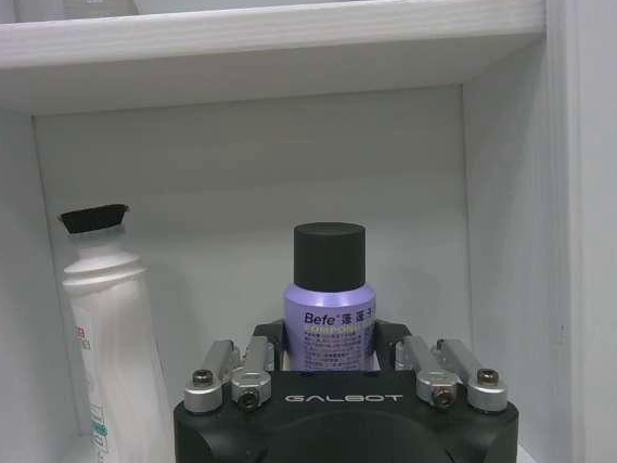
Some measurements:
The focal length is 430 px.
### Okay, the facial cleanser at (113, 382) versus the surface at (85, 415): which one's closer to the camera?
The facial cleanser at (113, 382).

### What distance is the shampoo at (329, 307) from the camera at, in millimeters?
186 mm.

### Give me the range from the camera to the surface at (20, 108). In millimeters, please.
234 mm.

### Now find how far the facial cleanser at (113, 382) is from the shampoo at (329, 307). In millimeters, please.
114 mm.

